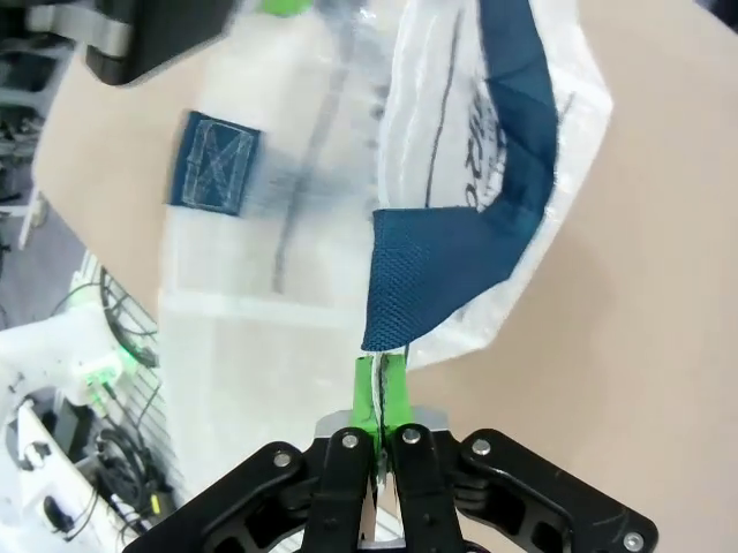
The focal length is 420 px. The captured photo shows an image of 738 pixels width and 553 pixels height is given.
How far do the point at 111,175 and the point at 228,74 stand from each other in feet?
0.693

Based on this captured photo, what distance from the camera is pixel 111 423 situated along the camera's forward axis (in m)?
0.646

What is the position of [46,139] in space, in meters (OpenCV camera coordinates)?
(-0.521, -0.233, 0.505)

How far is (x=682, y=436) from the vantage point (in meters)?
0.301

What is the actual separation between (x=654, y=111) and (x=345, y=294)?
32.5cm

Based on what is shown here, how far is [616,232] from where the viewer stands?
0.305 m

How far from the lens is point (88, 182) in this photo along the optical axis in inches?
18.76

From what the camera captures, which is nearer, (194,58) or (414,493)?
(414,493)

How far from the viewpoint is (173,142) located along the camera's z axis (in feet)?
1.399

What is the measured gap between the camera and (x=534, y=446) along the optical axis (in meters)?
0.347

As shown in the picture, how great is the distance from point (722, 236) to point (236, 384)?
1.657 ft

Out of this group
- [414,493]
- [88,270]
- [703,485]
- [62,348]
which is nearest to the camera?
[414,493]

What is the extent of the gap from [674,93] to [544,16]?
13.4 centimetres

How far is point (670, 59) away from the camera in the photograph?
26.6 cm

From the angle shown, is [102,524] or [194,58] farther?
[102,524]

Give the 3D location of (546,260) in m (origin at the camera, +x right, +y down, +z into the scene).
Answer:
(0.146, -0.019, 0.327)

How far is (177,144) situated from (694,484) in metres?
0.670

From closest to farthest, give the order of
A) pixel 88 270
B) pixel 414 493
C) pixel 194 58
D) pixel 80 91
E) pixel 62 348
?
pixel 414 493 < pixel 194 58 < pixel 80 91 < pixel 62 348 < pixel 88 270

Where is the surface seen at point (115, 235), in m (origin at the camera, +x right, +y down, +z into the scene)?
(-0.323, -0.062, 0.465)

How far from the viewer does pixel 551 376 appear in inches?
13.21

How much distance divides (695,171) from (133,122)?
24.09 inches

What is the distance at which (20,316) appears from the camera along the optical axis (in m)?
1.975

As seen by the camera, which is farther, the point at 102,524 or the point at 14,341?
the point at 102,524
